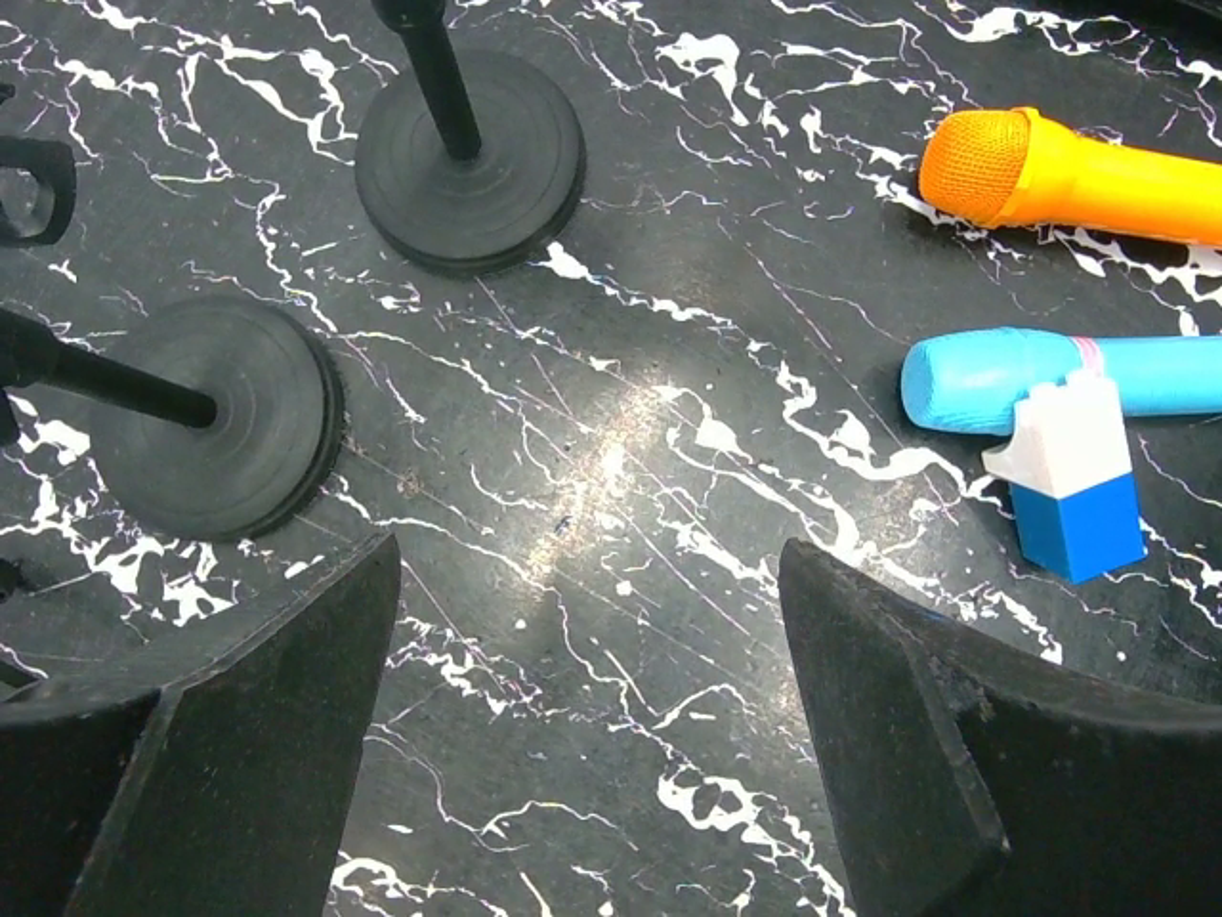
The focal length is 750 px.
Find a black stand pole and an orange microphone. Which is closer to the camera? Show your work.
Black stand pole: pixel (468, 167), depth ≈ 34.4 cm
Orange microphone: pixel (1016, 167), depth ≈ 30.5 cm
Compare the depths: 30.5 < 34.4
Closer: orange microphone
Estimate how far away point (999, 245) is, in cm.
34.8
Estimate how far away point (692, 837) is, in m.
0.320
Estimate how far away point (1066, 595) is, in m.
0.328
